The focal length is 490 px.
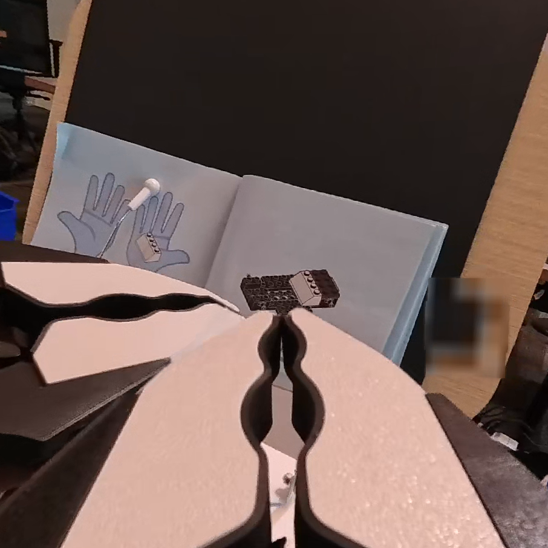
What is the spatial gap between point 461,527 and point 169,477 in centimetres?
4.5

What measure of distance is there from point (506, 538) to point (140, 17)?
37.4cm

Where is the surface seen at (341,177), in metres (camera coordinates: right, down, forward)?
(0.042, -0.056, 0.312)

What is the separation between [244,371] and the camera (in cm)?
10.0

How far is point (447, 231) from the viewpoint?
0.294 m

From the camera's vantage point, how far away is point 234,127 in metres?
0.331

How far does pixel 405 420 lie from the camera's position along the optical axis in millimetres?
86

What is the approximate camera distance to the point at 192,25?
34.5 centimetres

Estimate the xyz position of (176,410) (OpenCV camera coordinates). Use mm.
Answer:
(-18, 26, 89)

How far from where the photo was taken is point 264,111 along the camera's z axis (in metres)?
0.328

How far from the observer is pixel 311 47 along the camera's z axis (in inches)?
12.82

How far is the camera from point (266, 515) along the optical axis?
2.70 inches

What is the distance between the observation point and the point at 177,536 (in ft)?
0.210

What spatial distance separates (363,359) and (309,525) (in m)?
0.045

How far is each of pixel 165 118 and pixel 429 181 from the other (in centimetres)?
17.6

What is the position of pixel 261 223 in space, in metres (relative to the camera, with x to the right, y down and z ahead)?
(-0.007, -0.027, 0.300)
